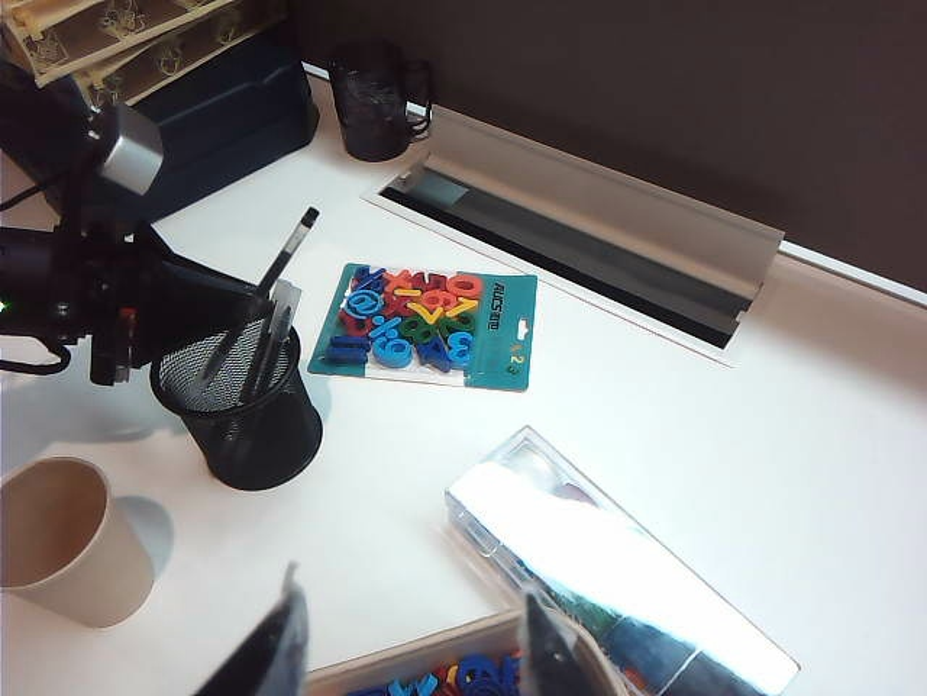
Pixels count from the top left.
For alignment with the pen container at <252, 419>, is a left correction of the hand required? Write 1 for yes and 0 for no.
1
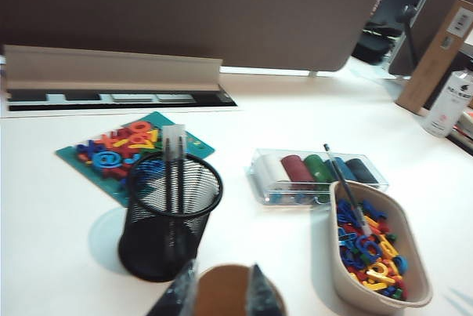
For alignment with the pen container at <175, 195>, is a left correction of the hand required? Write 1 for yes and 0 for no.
1
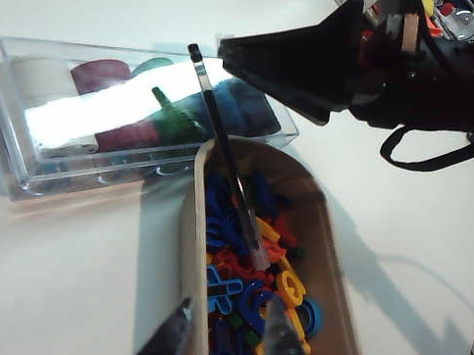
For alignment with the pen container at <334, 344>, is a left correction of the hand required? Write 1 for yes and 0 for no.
0
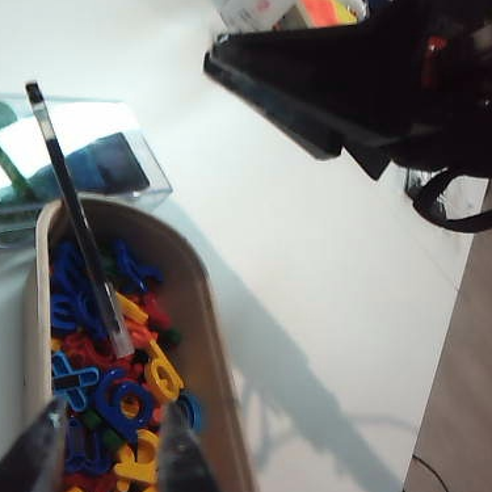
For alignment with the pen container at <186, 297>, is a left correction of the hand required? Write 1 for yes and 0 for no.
0
